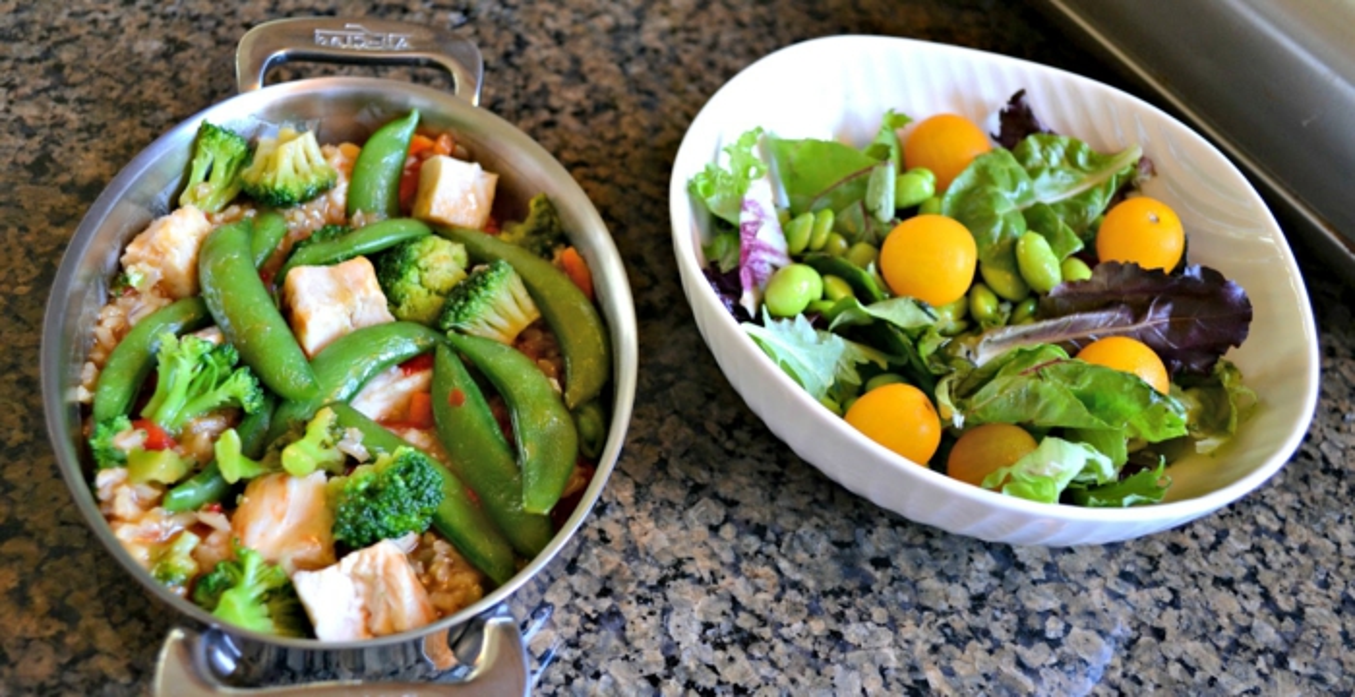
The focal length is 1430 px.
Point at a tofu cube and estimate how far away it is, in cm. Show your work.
Pixel: (364, 595)
Edge pixels: (301, 599), (426, 591)
Size in the image = √((426 - 301)² + (599 - 591)²) = 125 px
Physical size ≈ 3.1 cm
Depth = focal length · physical size / size in the image = 1430 · 3.1 / 125 = 35.5 cm
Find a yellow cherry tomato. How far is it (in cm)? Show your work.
Pixel: (930, 260)
Edge pixels: (879, 256), (976, 262)
Size in the image = √((976 - 879)² + (262 - 256)²) = 97 px
Physical size ≈ 2.8 cm
Depth = focal length · physical size / size in the image = 1430 · 2.8 / 97 = 41.3 cm
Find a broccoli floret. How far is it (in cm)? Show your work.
Pixel: (198, 382)
Edge pixels: (155, 386), (254, 376)
Size in the image = √((254 - 155)² + (386 - 376)²) = 100 px
Physical size ≈ 2.6 cm
Depth = focal length · physical size / size in the image = 1430 · 2.6 / 100 = 37.2 cm
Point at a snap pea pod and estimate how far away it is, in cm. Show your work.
Pixel: (482, 454)
Edge pixels: (438, 345), (533, 556)
Size in the image = √((533 - 438)² + (556 - 345)²) = 231 px
Physical size ≈ 6.2 cm
Depth = focal length · physical size / size in the image = 1430 · 6.2 / 231 = 38.4 cm
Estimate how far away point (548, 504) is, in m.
0.37
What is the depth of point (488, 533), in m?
0.37
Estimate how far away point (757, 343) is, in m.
0.40
